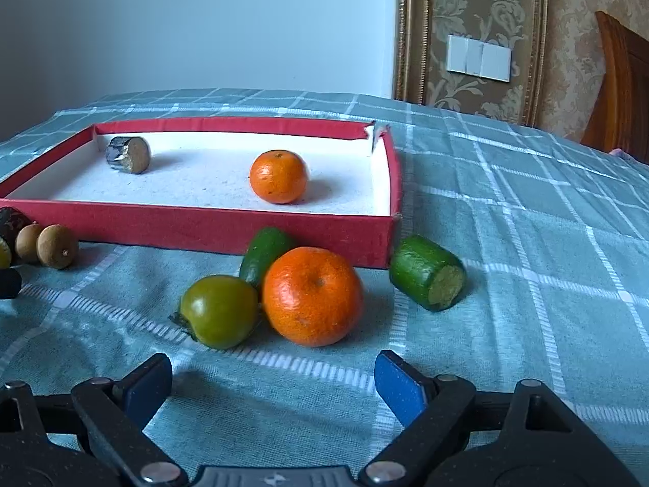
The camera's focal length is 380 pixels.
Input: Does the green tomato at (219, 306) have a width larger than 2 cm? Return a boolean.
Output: True
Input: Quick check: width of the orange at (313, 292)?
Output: Somewhere near 4.3 cm.
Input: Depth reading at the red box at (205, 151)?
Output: Looks like 36.3 cm.
